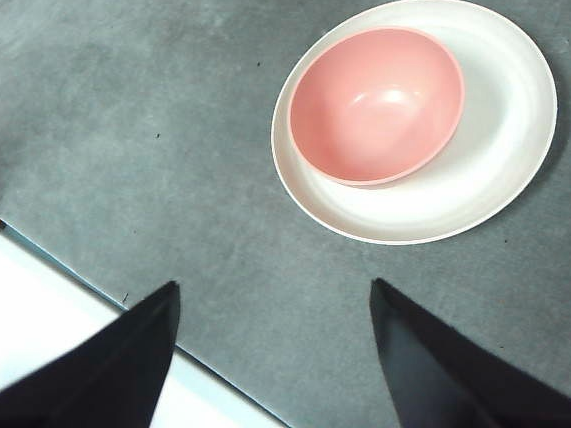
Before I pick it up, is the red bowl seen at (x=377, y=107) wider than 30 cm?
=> no
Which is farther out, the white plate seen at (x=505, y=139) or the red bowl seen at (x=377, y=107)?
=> the red bowl
